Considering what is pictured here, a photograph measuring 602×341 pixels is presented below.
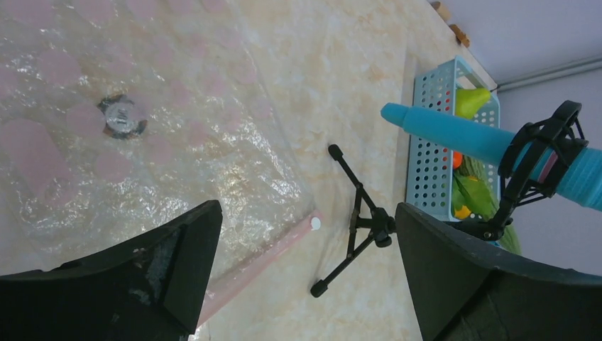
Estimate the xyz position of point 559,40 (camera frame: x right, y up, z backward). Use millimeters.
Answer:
(609, 313, -727)

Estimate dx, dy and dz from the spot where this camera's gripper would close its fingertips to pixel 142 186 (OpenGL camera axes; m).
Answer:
(-0.148, 0.005, -0.127)

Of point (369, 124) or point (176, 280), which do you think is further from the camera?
point (369, 124)

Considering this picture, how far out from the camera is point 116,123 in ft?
0.87

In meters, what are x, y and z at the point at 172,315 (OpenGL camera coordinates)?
(-0.042, -0.046, -0.096)

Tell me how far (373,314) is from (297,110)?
12.86 inches

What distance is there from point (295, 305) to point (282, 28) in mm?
348

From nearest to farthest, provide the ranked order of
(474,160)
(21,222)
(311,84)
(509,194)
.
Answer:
(21,222) → (509,194) → (311,84) → (474,160)

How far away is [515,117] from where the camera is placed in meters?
0.89

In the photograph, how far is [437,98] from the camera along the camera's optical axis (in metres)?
0.54

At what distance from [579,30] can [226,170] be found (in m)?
0.85

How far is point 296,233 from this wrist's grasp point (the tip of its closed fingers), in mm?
242

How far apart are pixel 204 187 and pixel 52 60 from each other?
16.0cm

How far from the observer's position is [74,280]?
0.06m

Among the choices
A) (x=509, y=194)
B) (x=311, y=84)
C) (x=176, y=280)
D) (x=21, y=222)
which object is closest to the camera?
(x=176, y=280)

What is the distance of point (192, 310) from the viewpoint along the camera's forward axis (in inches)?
4.46

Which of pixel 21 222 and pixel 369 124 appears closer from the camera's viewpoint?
pixel 21 222

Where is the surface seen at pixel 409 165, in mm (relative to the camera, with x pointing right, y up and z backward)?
(185, 10, -549)

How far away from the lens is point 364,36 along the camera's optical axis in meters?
0.50

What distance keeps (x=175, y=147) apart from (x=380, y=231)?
0.847 ft

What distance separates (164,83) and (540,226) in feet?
2.95

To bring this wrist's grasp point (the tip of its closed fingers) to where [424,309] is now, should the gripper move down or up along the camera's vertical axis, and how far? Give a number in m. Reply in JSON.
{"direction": "down", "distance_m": 0.028}

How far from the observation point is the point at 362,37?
49.8 cm

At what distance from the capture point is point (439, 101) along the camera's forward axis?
1.751 feet

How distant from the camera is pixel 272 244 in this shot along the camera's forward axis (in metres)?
0.36

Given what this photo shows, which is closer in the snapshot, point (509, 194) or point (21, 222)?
point (21, 222)

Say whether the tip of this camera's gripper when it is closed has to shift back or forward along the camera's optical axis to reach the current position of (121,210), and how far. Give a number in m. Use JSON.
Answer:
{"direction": "forward", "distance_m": 0.115}
